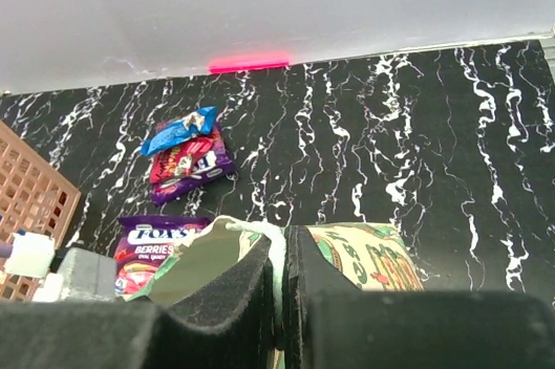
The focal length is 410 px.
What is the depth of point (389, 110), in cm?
63.7
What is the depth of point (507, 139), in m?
0.561
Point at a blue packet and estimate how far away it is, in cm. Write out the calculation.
Pixel: (197, 123)
Opposite edges: (141, 152), (216, 115)
Size in pixels = sqrt((216 - 141)^2 + (152 - 115)^2) = 84 px
True size ≈ 12.2 cm
Depth = focal length * true size / size in pixels = 410 * 12.2 / 84 = 59.5 cm
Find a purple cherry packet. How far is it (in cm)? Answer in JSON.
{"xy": [216, 165], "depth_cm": 60.4}
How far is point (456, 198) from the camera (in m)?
0.525
